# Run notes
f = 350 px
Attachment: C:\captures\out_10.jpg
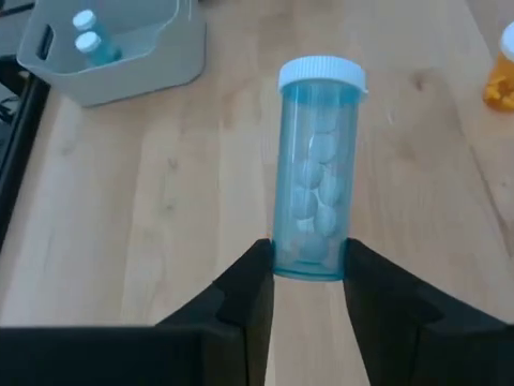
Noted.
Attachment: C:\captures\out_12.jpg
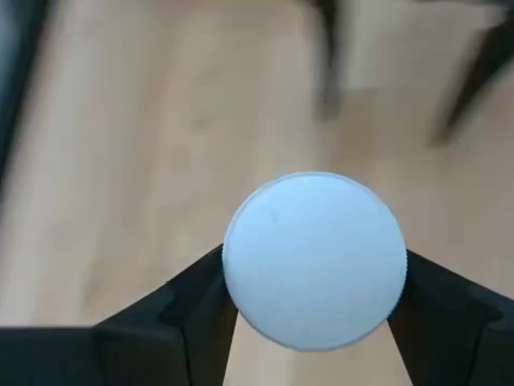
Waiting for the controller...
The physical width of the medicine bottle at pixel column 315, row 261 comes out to 44mm.
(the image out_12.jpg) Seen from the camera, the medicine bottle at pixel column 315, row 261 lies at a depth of 84mm.
